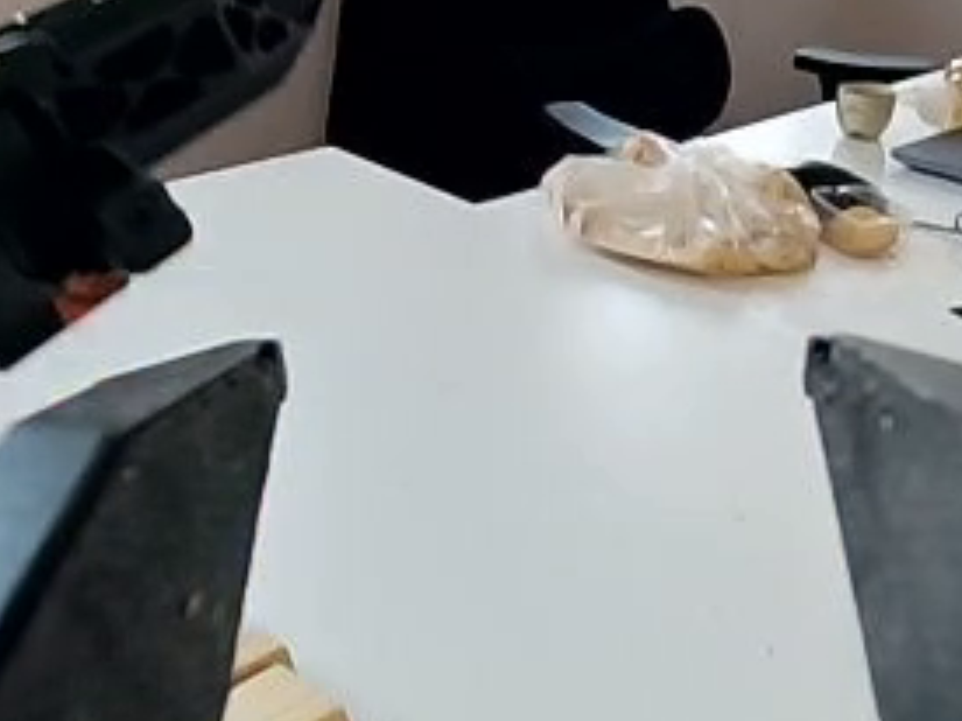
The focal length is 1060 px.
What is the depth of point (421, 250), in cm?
73.7
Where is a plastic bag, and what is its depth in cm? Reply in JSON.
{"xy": [694, 208], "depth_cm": 72.3}
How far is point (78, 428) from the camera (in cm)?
7.6
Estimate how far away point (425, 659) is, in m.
0.39
